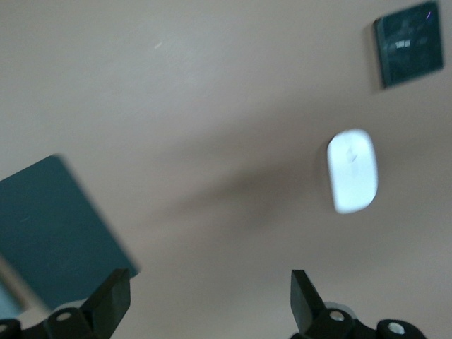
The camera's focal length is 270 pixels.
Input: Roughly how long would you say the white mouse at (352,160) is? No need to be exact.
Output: approximately 116 mm
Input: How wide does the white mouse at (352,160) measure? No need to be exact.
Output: approximately 64 mm
